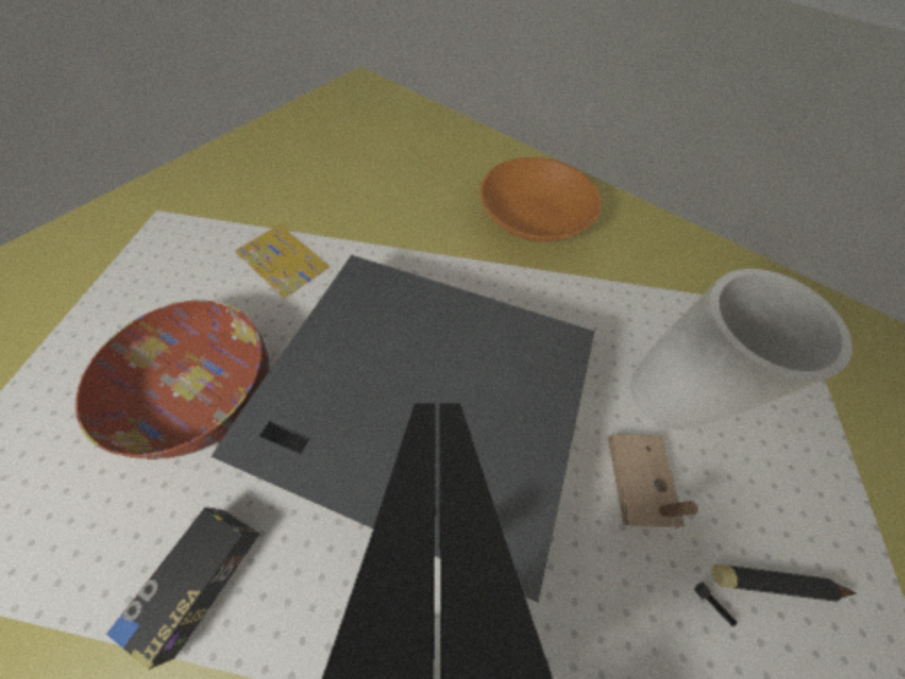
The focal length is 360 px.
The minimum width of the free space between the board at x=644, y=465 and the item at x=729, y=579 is 26 millimeters.
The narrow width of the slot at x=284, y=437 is 11 millimeters.
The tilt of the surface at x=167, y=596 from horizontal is 0 degrees.
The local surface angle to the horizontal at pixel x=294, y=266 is 0 degrees.
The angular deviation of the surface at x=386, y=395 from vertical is 90 degrees.
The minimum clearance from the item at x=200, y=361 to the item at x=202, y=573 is 39 millimeters.
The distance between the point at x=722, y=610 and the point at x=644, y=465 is 89 millimeters.
